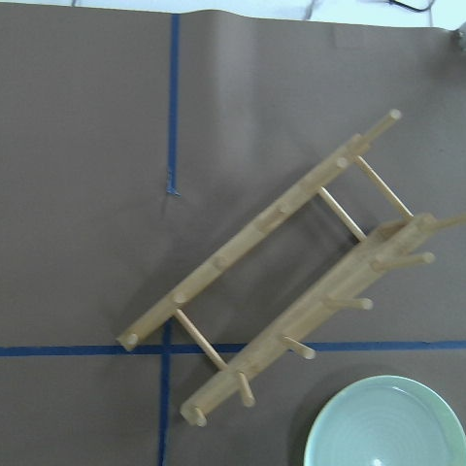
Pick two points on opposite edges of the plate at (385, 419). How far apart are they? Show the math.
Physical span ~ 16.4 cm
Opposite edges: (316, 420), (458, 420)
Span in the image = 458 - 316 = 142 px
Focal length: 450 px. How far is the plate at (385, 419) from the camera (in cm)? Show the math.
Depth = focal length * physical span / span in the image = 450 * 16.4 / 142 = 52.0 cm
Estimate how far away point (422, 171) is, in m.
0.55
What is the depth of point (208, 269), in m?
0.48
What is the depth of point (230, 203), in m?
0.53
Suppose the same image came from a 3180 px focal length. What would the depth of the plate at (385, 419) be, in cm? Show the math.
Depth = focal length * physical span / span in the image = 3180 * 16.4 / 142 = 367.3 cm
